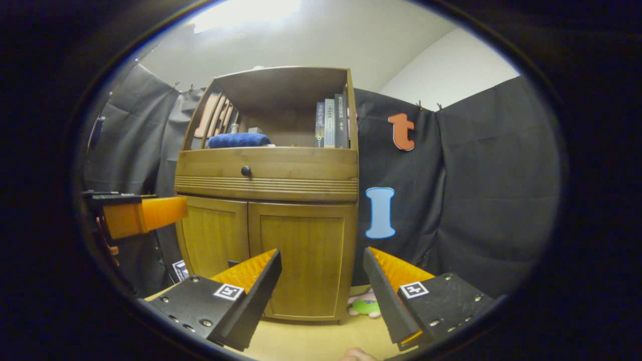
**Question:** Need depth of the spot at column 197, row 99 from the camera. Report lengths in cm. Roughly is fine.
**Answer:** 76

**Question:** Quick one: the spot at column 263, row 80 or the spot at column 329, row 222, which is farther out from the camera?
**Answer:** spot at column 263, row 80

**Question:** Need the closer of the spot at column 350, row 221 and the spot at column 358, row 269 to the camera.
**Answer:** spot at column 350, row 221

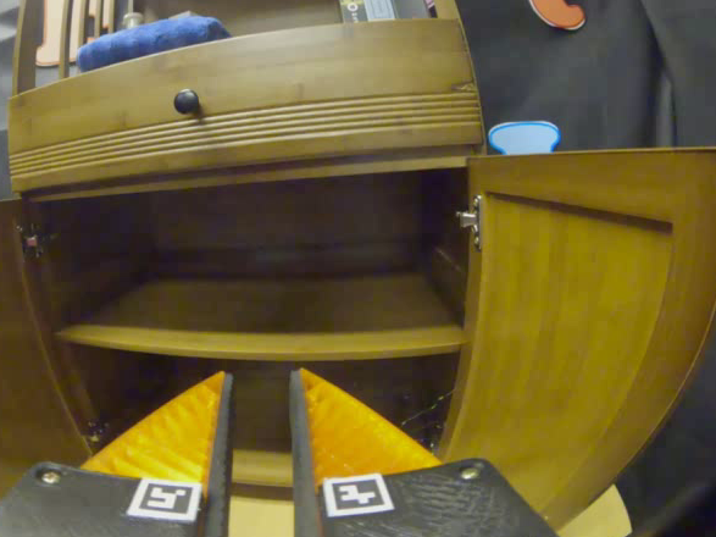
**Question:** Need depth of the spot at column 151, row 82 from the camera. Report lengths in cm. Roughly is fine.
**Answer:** 33

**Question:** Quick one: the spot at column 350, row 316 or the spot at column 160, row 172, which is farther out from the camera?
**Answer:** spot at column 350, row 316

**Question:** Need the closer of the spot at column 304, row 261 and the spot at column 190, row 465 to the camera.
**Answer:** spot at column 190, row 465

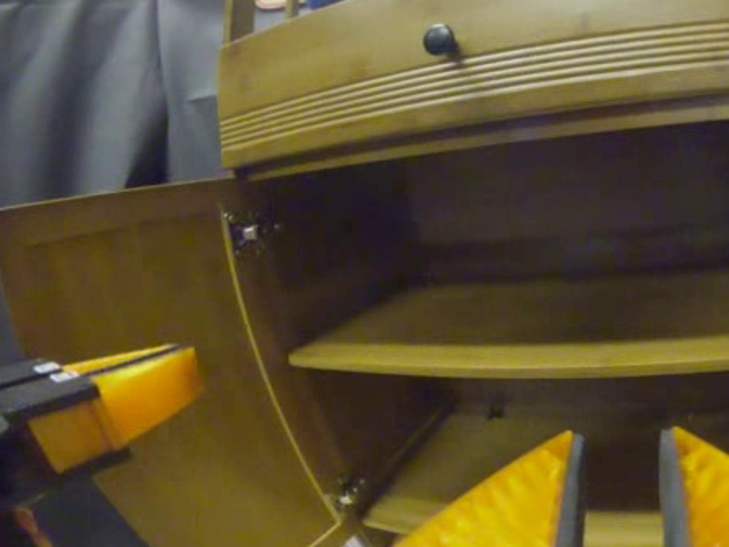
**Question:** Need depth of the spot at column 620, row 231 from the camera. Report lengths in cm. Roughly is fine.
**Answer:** 64

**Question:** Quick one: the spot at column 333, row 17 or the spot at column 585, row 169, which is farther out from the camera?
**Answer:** spot at column 585, row 169

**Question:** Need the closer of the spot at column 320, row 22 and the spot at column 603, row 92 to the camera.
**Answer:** spot at column 603, row 92

